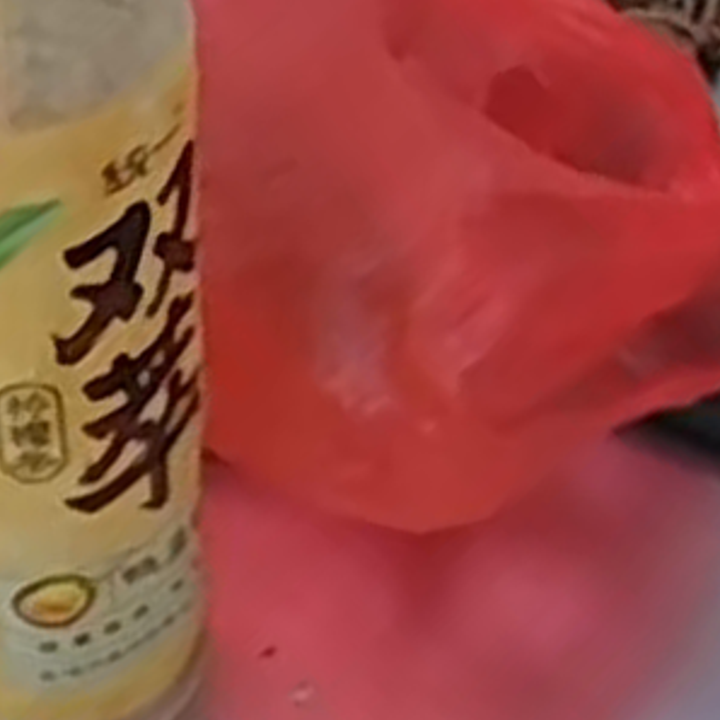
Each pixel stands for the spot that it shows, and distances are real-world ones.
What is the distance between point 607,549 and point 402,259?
0.133 metres

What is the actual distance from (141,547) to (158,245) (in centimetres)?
7.1

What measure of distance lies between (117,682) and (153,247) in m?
0.107

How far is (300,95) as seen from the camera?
1.230ft

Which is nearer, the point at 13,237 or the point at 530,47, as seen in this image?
the point at 13,237

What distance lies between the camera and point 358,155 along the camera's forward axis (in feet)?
1.173

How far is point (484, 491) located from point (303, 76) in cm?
9.5

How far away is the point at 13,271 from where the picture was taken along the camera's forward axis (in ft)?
0.908

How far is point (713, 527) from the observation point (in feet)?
1.437

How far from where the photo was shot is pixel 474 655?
0.446 metres

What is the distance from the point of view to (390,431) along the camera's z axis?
34.3 cm

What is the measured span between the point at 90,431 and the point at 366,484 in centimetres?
7.3

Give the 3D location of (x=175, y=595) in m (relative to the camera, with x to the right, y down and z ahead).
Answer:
(-0.036, 0.046, 0.359)

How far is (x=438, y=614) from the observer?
44.9 cm

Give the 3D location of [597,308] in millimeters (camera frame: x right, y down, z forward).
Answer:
(47, -10, 355)

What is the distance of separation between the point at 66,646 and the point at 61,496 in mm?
47

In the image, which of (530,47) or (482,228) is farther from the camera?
(530,47)

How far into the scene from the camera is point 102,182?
27.0 cm

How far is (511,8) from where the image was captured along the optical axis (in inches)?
15.57

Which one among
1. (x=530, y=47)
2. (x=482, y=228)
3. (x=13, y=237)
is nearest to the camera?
(x=13, y=237)

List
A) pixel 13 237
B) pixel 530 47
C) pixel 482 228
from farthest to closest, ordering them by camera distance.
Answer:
pixel 530 47, pixel 482 228, pixel 13 237

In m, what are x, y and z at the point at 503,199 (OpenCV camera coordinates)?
(0.027, -0.030, 0.336)
